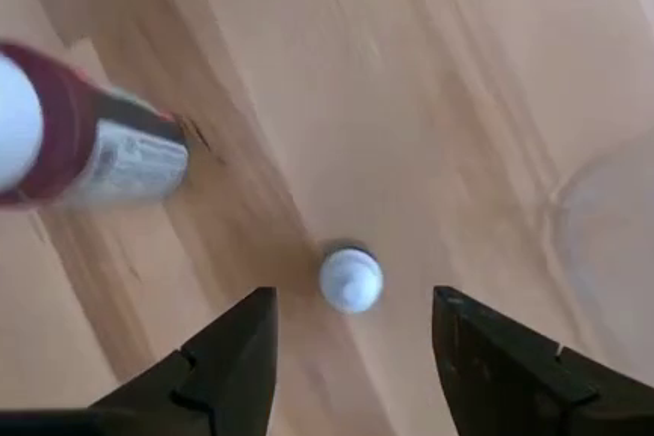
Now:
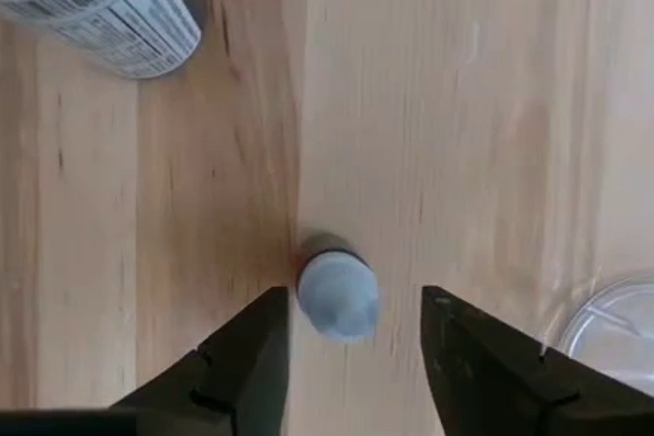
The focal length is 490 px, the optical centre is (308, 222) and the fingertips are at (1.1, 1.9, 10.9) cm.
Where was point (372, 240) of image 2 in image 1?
[373, 233]
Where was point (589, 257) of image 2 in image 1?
[549, 163]
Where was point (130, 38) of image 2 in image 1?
[139, 178]
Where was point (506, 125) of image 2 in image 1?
[429, 92]
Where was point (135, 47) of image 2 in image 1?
[145, 181]
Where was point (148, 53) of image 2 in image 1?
[156, 179]
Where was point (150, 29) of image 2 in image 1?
[148, 167]
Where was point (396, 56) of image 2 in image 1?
[324, 90]
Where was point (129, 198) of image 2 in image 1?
[188, 275]
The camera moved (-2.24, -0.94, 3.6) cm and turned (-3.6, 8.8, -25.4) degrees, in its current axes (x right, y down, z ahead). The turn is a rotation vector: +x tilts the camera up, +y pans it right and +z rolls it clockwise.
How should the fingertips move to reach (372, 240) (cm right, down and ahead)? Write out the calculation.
Same point in image 1: (373, 233)
Lens distortion: small
With the camera's turn undone = (373, 233) rotated by (3.6, -8.8, 25.4) degrees = (296, 213)
Parallax in x = 296 - 372 = -76 px
Pixels from centre = 296 - 308 = -12 px
Depth = (focal length * move right - pixels from centre * move ahead) / parallax = (490 * (-2.24) - (-12) * 3.6) / (-76) = (-1097.6 - (-43.2)) / (-76) = -1054.4 / (-76) = 13.9 cm
Right of the camera = (x - centre x) * depth / focal length = (372 - 308) * 13.9 / 490 = 1.8 cm
Down from the camera = (y - centre y) * depth / focal length = (240 - 222) * 13.9 / 490 = 0.5 cm
Offset = (right, down, depth) - fingertips = (1.8, 0.5, 13.9) - (1.1, 1.9, 10.9) = (0.7, -1.4, 3.0) cm
Between the fingers? no
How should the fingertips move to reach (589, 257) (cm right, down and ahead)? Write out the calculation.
Same point in image 1: (549, 163)
Lens distortion: small
With the camera's turn undone = (549, 163) rotated by (3.6, -8.8, 25.4) degrees = (472, 224)
Parallax in x = 472 - 589 = -117 px
Pixels from centre = 472 - 308 = 164 px
Depth = (focal length * move right - pixels from centre * move ahead) / parallax = (490 * (-2.24) - 164 * 3.6) / (-117) = (-1097.6 - 590.4) / (-117) = -1688 / (-117) = 14.4 cm
Right of the camera = (x - centre x) * depth / focal length = (589 - 308) * 14.4 / 490 = 8.3 cm
Down from the camera = (y - centre y) * depth / focal length = (257 - 222) * 14.4 / 490 = 1.0 cm
Offset = (right, down, depth) - fingertips = (8.3, 1.0, 14.4) - (1.1, 1.9, 10.9) = (7.2, -0.9, 3.5) cm
Between the fingers? no
